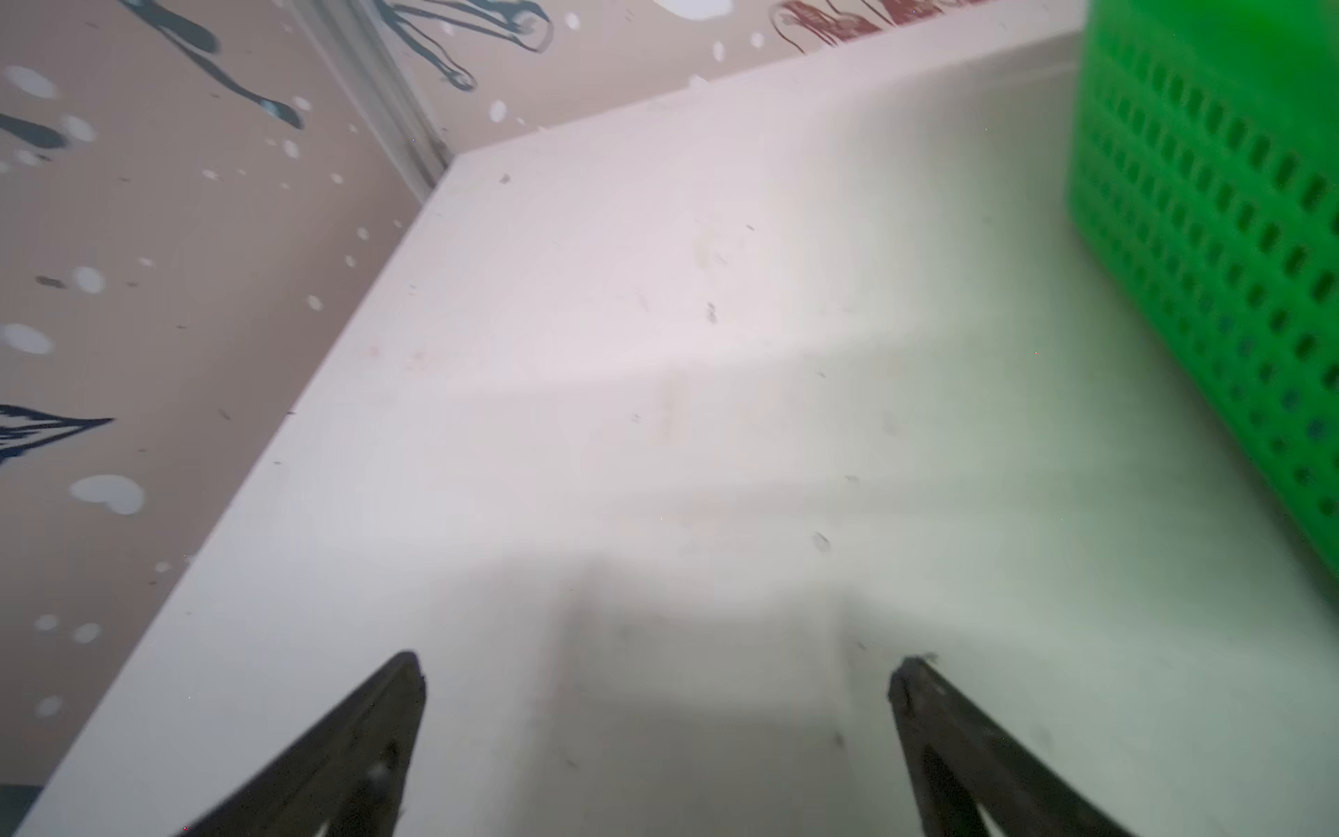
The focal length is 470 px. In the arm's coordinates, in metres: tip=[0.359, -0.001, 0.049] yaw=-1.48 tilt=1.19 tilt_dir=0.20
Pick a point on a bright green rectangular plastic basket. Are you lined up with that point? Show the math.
Bright green rectangular plastic basket: pixel (1206, 117)
Going straight down, the gripper lands at: (701, 713)
Error right in the image ≈ 0.146 m
Error up in the image ≈ 0.102 m
Image right, in the arm's axes = (cos(yaw), sin(yaw)) = (cos(-1.48), sin(-1.48)) = (0.091, -0.996)
Image up, in the arm's axes = (-sin(yaw), cos(yaw)) = (0.996, 0.091)
Move = error right × image right + error up × image up = 0.146 × (0.091, -0.996) + 0.102 × (0.996, 0.091) = (0.115, -0.136) m
New position = tip + move = (0.359, -0.001) + (0.115, -0.136) = (0.474, -0.137) m
Distance to move = √(0.115² + (-0.136)²) = 0.178 m
Lined up (within 0.02 m)? 0.178 ≥ 0.02, so no
